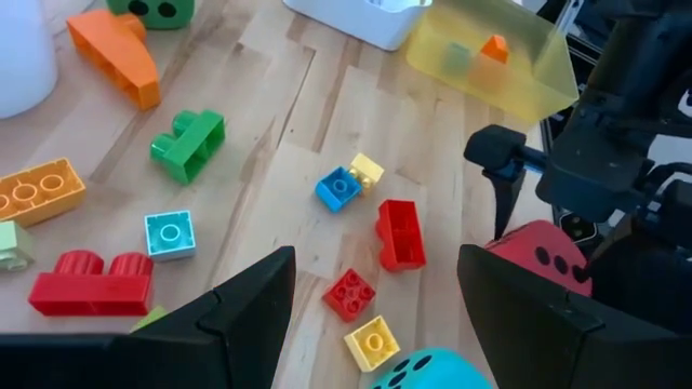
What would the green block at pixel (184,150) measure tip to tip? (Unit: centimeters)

roughly 6.5cm

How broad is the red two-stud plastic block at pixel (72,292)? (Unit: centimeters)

roughly 4.2cm

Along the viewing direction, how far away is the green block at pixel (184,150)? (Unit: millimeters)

roughly 290mm

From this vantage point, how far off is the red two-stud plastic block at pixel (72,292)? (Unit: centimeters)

roughly 21.9cm

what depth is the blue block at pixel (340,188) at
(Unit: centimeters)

roughly 34.9cm

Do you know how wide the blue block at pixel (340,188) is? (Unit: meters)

roughly 0.039m

